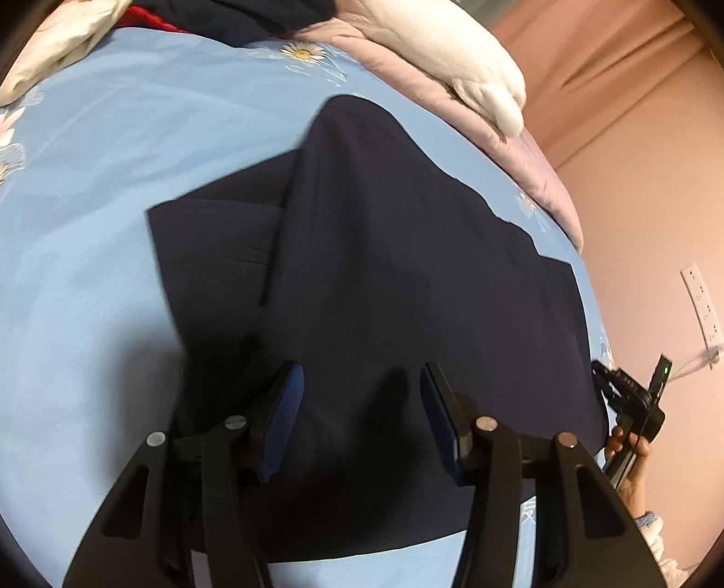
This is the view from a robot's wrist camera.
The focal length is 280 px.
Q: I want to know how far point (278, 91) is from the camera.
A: 22.6 cm.
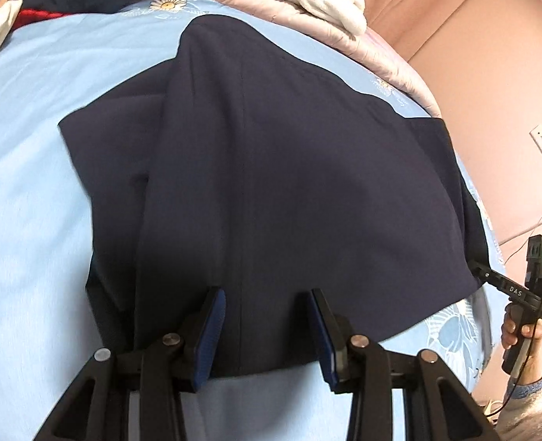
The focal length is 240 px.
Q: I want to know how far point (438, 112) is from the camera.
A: 64.3 cm.
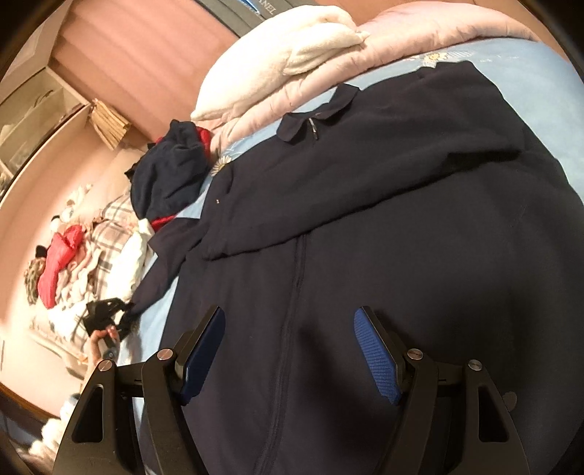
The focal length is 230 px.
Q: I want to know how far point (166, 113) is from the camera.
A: 106.6 cm.
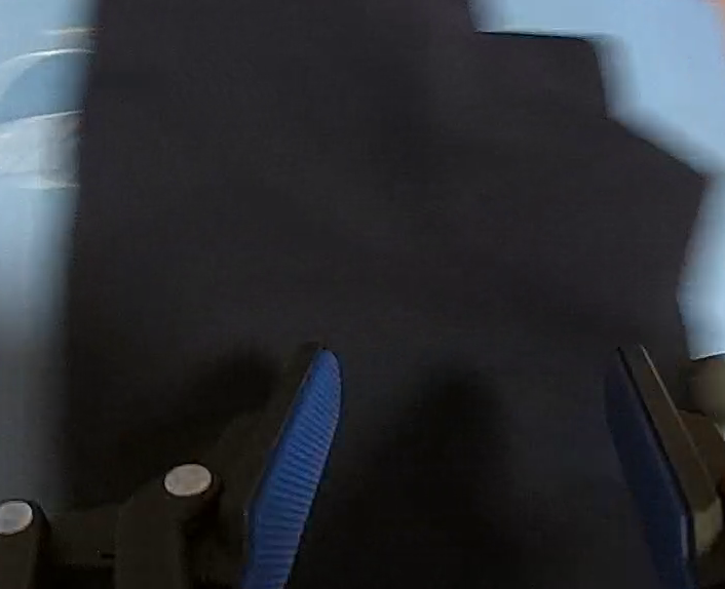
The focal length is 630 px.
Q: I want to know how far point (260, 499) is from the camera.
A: 8.5 cm.
